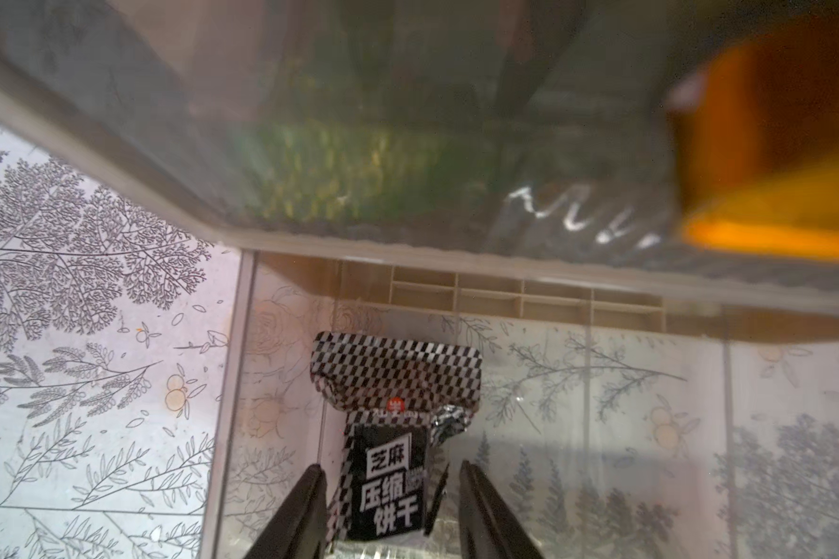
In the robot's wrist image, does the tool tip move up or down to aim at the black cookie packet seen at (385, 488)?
down
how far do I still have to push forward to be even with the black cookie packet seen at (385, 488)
5 millimeters
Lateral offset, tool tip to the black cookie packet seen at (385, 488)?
left 4 millimeters
